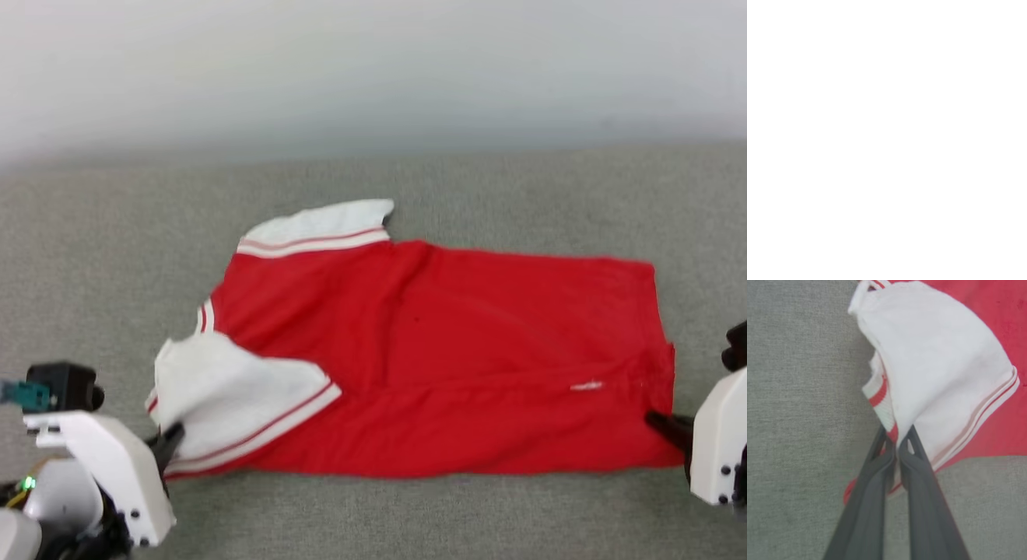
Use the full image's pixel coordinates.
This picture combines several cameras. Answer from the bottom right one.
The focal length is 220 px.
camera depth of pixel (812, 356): 0.177 m
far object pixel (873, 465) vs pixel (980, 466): Pixel (980, 466)
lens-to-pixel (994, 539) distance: 0.188 m
